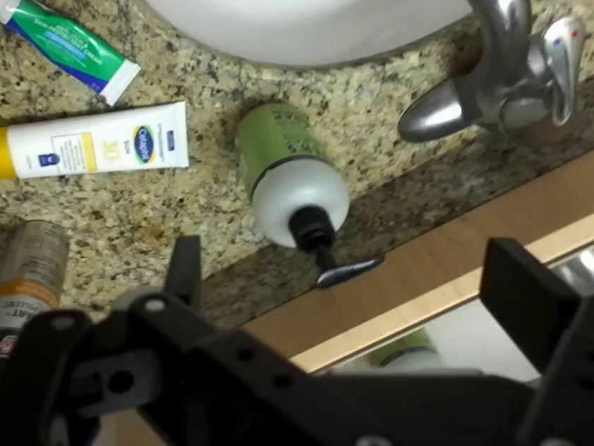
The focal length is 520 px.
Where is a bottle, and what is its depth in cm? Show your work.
Location: (297, 191)
Opposite edges: (254, 219), (339, 175)
Apparent size = √((339 - 254)² + (219 - 175)²) = 96 px
Actual size ≈ 6.4 cm
Depth = focal length · actual size / apparent size = 520 · 6.4 / 96 = 34.7 cm
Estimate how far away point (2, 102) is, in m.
0.40
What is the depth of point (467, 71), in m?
0.44
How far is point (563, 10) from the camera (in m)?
0.42
